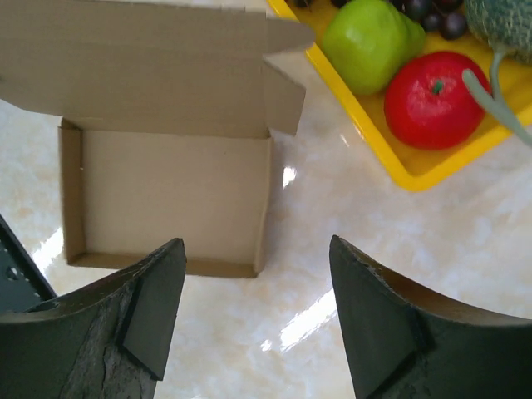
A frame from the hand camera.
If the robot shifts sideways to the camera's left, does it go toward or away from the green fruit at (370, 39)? away from
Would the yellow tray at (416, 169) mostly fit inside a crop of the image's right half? yes
